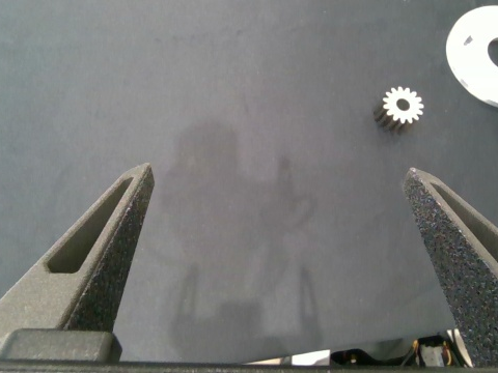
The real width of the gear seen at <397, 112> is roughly 4 centimeters.
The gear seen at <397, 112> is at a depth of 35 centimeters.
